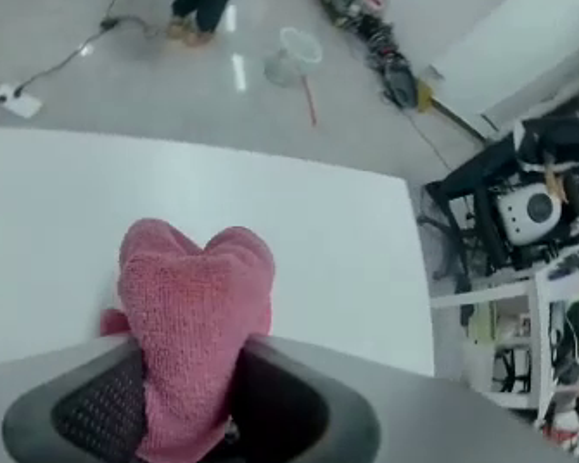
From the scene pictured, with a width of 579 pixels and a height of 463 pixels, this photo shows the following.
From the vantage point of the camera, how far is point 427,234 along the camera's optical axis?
193.2 centimetres

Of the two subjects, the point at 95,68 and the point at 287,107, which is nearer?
the point at 95,68

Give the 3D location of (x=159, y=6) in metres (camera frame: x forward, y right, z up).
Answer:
(1.172, -0.707, 1.452)

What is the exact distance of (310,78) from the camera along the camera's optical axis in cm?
171.6

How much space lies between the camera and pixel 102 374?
0.197 feet

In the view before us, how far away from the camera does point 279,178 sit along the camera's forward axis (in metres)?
0.266

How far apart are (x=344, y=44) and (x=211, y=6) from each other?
1538mm

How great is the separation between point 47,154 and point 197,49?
1.518m

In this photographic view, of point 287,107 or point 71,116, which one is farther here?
point 287,107

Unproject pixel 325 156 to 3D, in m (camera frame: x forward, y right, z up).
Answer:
(1.565, 0.225, 0.435)

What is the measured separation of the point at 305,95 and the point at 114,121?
3.918 ft

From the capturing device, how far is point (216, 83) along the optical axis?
1.251 metres

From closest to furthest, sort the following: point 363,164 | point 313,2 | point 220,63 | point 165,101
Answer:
point 165,101 → point 220,63 → point 363,164 → point 313,2

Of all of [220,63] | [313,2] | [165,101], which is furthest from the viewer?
[313,2]

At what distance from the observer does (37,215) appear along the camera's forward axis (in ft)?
0.435

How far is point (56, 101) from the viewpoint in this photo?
0.729m

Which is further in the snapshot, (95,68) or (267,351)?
(95,68)

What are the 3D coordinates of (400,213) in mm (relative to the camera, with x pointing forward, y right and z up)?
(378, 155, 23)

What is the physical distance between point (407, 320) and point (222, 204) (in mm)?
274

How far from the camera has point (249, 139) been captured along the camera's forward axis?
1.273 m

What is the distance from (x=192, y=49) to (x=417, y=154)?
196.1 centimetres

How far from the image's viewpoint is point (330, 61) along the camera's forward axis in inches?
76.67

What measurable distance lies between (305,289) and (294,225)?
0.062 m
